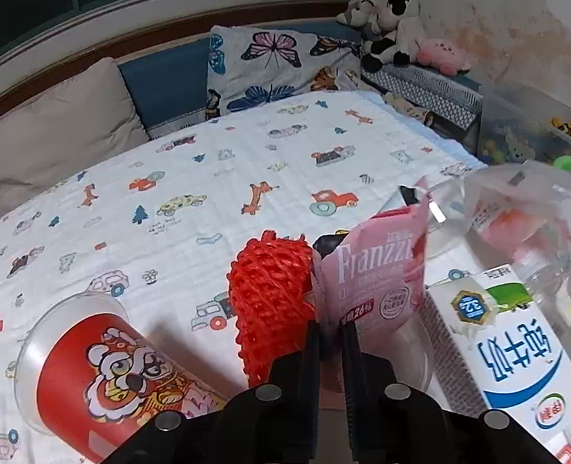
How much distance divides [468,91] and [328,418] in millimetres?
1066

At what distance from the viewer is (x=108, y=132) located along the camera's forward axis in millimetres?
868

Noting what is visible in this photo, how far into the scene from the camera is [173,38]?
115.1 centimetres

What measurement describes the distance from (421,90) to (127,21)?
1.476 meters

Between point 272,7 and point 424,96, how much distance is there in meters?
0.842

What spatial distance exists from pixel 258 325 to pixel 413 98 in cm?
114.6

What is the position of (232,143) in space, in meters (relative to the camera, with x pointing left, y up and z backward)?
(0.069, 0.112, -0.397)

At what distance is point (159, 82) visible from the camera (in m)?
0.982

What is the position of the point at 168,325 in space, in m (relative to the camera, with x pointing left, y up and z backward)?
(0.083, -0.063, -0.209)

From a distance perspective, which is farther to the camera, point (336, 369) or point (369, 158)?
point (369, 158)

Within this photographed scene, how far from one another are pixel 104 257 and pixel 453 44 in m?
1.334

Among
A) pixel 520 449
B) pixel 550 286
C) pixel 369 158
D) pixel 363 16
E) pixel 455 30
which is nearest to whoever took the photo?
pixel 520 449

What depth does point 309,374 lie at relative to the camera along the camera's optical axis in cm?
8.7

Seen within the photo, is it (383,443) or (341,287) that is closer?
(383,443)

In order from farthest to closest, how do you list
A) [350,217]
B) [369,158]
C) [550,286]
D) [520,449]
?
[369,158]
[350,217]
[550,286]
[520,449]

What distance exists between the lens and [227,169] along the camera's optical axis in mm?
350

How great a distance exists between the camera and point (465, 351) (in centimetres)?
13.1

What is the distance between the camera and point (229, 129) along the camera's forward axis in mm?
431

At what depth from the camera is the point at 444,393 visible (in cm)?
15.1

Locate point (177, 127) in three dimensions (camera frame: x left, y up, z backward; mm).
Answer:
(394, 373, -1079)

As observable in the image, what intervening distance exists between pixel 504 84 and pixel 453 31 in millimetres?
306

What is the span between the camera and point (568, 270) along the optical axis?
5.41 inches

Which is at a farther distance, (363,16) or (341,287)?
(363,16)
